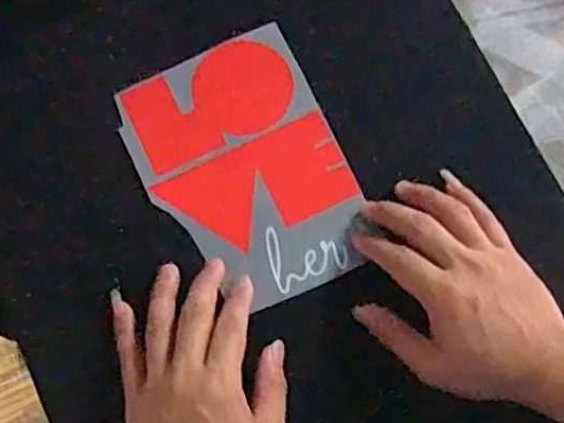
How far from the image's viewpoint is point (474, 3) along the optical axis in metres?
0.689

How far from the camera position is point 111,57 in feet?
1.855

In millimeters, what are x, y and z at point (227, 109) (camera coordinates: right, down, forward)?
(-40, -75, 518)

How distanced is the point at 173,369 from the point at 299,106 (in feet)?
0.705

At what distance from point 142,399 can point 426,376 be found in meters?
0.184

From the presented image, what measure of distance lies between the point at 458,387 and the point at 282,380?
0.375 ft

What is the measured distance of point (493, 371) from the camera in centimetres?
41.2

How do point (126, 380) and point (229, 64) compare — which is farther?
point (229, 64)

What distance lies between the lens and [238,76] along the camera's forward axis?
0.525 meters

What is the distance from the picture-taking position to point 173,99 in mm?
522

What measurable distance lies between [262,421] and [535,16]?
0.487 m

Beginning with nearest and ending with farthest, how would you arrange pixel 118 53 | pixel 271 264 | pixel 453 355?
pixel 453 355
pixel 271 264
pixel 118 53

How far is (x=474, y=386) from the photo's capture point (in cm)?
41.9

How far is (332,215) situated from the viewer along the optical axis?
494 millimetres

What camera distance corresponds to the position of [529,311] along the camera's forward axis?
0.425 meters

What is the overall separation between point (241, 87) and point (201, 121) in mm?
39

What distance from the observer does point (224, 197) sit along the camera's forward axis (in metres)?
0.500

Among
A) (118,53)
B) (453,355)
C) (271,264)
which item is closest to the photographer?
(453,355)

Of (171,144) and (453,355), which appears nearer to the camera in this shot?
(453,355)

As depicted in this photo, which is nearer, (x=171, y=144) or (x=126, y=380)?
(x=126, y=380)

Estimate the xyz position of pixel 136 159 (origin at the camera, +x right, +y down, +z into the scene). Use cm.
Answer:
(-10.7, -3.7, 50.9)

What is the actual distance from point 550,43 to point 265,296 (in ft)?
1.321

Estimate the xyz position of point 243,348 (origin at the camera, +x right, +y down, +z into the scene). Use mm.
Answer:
(-25, 90, 441)
